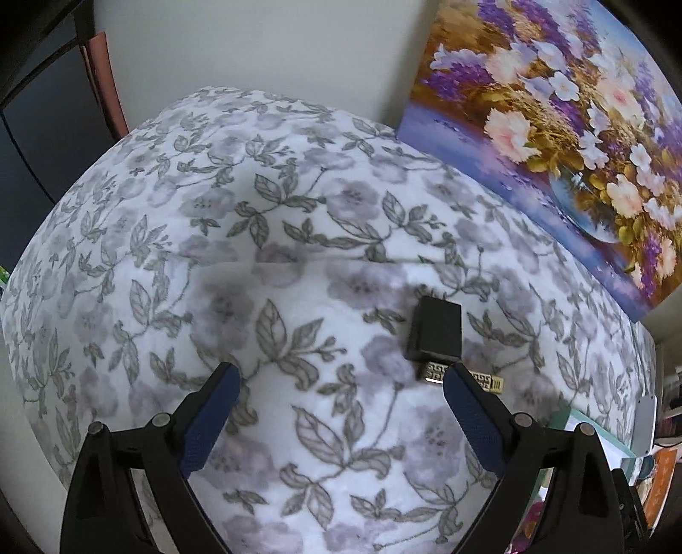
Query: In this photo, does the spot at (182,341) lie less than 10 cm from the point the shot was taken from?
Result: No.
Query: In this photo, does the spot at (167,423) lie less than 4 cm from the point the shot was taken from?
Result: No.
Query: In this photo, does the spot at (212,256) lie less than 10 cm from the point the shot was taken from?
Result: No.
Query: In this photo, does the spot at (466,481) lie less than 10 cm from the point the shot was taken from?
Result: No.
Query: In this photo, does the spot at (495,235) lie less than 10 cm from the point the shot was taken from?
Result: No.
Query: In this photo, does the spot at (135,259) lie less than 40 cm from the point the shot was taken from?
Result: Yes.
